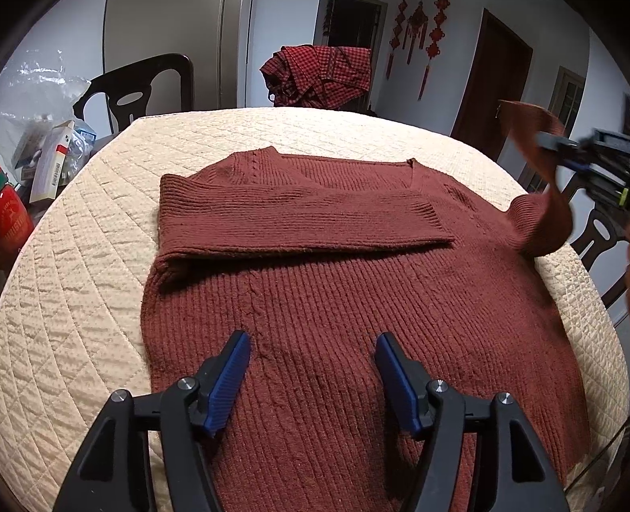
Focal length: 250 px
Input: farther from camera: the rust-brown ribbed knit sweater at [335, 315] or the dark wooden chair at [135, 95]?
Output: The dark wooden chair.
Input: please estimate depth for the point at [218, 454]
Output: 7.1 cm.
Input: The point at [177, 164] vs the point at [135, 185]: is the first one nearer the camera?
Output: No.
Input: The point at [441, 206] — depth?
Output: 21.4 cm.
Input: distance camera the point at [275, 473]
Output: 7.0 cm.
